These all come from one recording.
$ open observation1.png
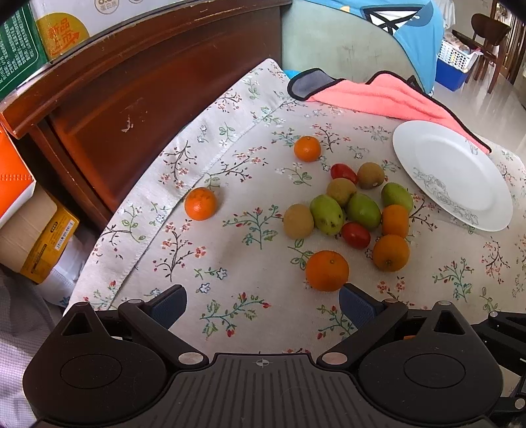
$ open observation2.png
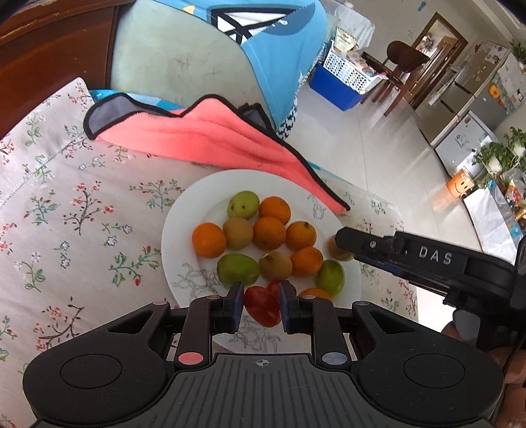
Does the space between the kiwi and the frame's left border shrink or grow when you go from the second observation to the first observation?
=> grow
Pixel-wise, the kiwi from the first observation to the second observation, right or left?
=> left
